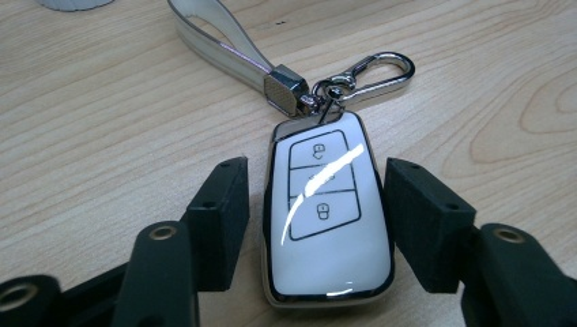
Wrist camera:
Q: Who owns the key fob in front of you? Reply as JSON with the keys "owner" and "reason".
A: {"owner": null, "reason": "I can't tell who owns the key fob from the photo."}
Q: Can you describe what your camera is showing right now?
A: I see a glossy white key fob with a metal clip and a pale strap lying on a light wood-grain surface, between the two black fingers of my gripper.
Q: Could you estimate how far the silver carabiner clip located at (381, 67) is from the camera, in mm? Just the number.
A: 147
